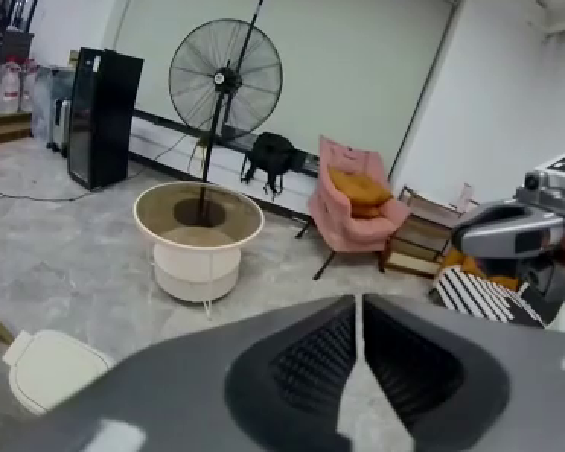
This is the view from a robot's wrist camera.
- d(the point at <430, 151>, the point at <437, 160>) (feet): 0.4
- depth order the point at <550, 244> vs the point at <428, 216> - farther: point at <428, 216>
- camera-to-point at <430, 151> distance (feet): 5.3
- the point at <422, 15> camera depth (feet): 4.2
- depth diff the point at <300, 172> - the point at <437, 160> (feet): 2.4
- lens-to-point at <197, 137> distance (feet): 7.6
